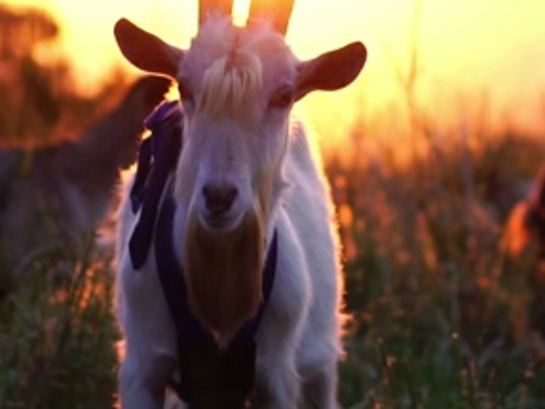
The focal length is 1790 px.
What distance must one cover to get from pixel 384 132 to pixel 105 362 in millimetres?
3393

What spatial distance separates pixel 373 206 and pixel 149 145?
3233 millimetres

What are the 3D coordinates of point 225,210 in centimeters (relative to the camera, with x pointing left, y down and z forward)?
(11, 1, 400)

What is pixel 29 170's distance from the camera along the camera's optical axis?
25.7 feet

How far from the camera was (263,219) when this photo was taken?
13.9ft

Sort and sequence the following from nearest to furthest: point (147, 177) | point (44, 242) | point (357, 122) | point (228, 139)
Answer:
point (228, 139)
point (147, 177)
point (44, 242)
point (357, 122)

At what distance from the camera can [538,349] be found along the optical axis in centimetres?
649

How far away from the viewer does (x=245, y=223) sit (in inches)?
163

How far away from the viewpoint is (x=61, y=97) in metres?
9.25

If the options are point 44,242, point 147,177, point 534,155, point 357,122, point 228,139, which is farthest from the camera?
point 534,155

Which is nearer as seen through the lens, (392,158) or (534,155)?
(392,158)

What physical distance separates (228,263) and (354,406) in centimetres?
183

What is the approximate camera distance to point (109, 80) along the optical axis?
36.7ft

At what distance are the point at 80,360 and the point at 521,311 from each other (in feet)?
7.76

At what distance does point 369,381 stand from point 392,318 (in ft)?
1.23

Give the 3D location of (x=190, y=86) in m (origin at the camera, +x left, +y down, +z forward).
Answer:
(0.19, -0.28, 4.18)

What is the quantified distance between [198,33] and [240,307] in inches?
27.0

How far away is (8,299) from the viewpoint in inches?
239

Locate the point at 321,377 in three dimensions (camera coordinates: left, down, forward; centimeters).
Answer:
(-14, 49, 505)

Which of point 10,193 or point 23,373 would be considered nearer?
point 23,373

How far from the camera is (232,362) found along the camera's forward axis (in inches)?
177

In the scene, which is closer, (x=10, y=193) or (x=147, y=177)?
(x=147, y=177)

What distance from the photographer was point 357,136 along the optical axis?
8035 millimetres
